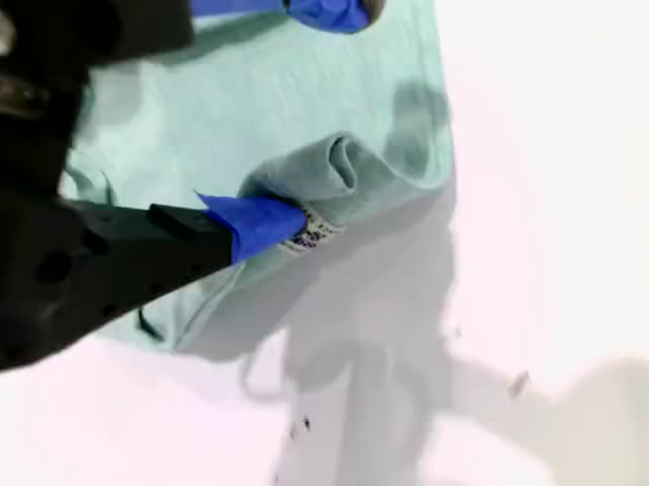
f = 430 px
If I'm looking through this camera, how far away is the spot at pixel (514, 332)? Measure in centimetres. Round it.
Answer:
11 cm
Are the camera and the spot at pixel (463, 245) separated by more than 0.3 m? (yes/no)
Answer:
no
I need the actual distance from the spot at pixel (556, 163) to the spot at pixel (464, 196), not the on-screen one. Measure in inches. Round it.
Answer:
1 in
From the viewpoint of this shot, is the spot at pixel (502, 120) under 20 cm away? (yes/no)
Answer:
yes
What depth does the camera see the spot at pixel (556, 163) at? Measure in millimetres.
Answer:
104 mm
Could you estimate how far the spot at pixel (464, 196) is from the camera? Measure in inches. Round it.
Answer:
5 in
